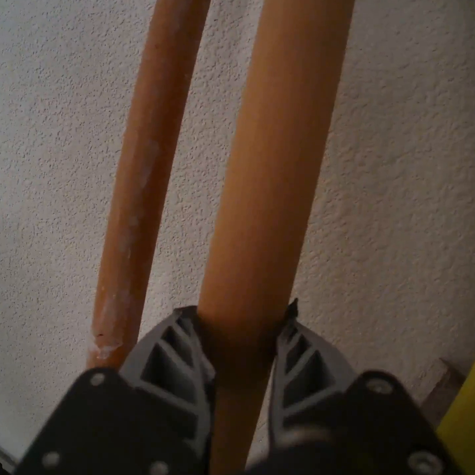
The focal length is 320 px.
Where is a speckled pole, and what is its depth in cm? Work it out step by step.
Pixel: (155, 135)
Edges: (125, 128), (177, 140)
Size in the image = sqrt((177 - 125)**2 + (140 - 128)**2) = 53 px
Actual size ~ 2.3 cm
Distance = focal length * actual size / size in the image = 320 * 2.3 / 53 = 13.9 cm
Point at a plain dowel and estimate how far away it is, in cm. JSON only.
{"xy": [274, 135], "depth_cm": 9.2}
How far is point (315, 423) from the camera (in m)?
0.061
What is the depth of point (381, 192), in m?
0.202
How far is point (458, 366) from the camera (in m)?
0.214
